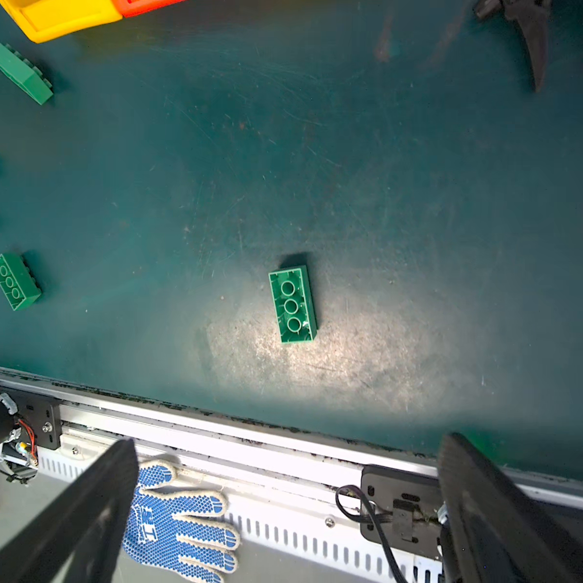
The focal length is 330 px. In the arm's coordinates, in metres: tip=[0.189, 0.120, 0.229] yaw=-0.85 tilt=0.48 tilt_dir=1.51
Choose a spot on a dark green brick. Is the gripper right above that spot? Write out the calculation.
Dark green brick: at (292, 306)
Spot straight below the gripper: (354, 295)
Error right in the image ≈ -0.053 m
Error up in the image ≈ -0.011 m
Image right, in the arm's axes = (cos(yaw), sin(yaw)) = (cos(-0.85), sin(-0.85)) = (0.660, -0.751)
Image up, in the arm's axes = (-sin(yaw), cos(yaw)) = (0.751, 0.660)
Move = error right × image right + error up × image up = -0.053 × (0.660, -0.751) + (-0.011) × (0.751, 0.660) = (-0.043, 0.033) m
Target = tip + move = (0.189, 0.120) + (-0.043, 0.033) = (0.146, 0.153) m
Distance to move = √((-0.043)² + 0.033²) = 0.054 m
Lined up (within 0.02 m)? 0.054 ≥ 0.02, so no
